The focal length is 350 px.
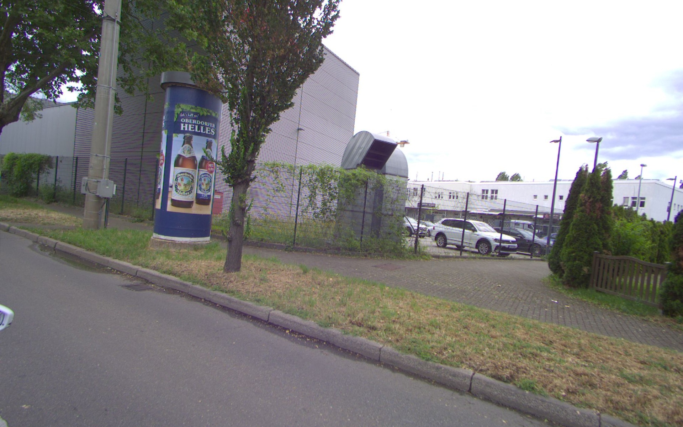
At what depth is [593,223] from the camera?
9.48 m

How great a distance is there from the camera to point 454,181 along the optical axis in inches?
3110

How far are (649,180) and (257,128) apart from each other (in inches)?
2540

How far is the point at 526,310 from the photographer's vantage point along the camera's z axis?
272 inches

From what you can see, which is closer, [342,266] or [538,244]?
[342,266]

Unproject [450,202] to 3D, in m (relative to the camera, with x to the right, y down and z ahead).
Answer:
(24.37, -4.58, 79.85)

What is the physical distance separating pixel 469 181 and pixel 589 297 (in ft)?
248

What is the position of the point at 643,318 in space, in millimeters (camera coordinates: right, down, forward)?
(6120, 1869, 7153)

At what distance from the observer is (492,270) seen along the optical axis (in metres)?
12.3

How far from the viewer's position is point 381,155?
42.1 feet

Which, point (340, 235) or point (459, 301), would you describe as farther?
point (340, 235)

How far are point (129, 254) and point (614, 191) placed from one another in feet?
40.4

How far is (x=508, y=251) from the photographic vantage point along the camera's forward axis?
16.9 metres

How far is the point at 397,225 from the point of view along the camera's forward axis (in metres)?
12.8

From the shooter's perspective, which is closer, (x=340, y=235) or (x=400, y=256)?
(x=340, y=235)

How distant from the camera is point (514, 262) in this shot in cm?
1526

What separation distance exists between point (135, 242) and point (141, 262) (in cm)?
182

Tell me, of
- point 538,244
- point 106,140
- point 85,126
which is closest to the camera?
point 106,140

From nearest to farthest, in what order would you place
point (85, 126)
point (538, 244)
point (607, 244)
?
1. point (607, 244)
2. point (538, 244)
3. point (85, 126)

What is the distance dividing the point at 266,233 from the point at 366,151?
15.0 ft

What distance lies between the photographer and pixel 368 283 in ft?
23.4

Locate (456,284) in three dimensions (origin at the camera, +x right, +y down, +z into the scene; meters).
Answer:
(2.88, 1.49, 8.94)

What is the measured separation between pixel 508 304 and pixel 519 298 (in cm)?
93
